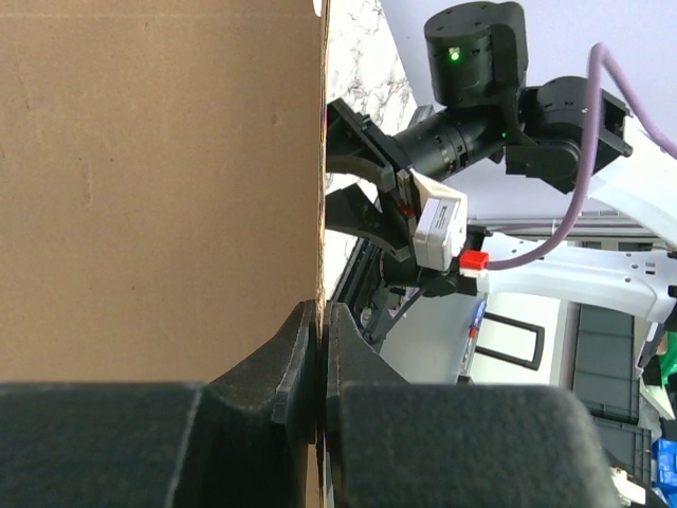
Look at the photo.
[INFO] the surface at (550, 359) depth value: 228.1 centimetres
[INFO] nearer to lens (the surface at (435, 231) / the surface at (478, 409)): the surface at (478, 409)
[INFO] depth to the surface at (281, 209): 17.5 centimetres
